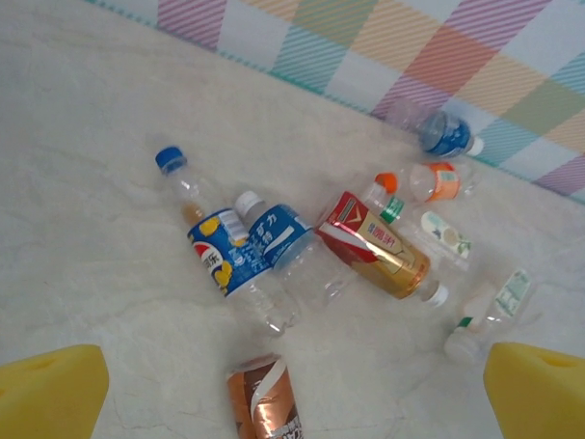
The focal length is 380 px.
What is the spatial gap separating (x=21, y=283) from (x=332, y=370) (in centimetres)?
32.9

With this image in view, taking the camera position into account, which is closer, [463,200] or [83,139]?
[83,139]

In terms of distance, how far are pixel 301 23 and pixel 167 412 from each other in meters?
0.487

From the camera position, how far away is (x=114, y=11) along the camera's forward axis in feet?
1.718

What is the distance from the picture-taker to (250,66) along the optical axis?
0.573 metres

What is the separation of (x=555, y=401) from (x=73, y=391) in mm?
96

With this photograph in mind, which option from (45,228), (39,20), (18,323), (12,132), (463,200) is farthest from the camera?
(463,200)

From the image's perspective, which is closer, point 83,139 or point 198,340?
point 198,340

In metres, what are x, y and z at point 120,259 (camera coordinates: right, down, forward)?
(-0.179, 0.041, 0.393)

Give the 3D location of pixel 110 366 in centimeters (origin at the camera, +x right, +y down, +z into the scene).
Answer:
(-17.1, 13.8, 35.2)

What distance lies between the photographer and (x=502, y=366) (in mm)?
86

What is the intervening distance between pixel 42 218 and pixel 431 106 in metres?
0.546

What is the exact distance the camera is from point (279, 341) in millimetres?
417

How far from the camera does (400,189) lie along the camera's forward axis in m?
0.517

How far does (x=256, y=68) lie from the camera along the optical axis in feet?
1.892

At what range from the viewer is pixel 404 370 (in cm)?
45.4

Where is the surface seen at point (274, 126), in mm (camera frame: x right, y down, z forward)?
(-26, -129, 530)

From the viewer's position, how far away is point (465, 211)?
1.958 ft

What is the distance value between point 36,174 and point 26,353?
0.597ft

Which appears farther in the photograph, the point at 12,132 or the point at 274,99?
the point at 274,99

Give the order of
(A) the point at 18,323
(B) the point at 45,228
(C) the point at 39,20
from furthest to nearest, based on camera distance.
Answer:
(C) the point at 39,20
(B) the point at 45,228
(A) the point at 18,323

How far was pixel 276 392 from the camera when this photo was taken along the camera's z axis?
1.100 feet

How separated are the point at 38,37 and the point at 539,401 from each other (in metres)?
0.587
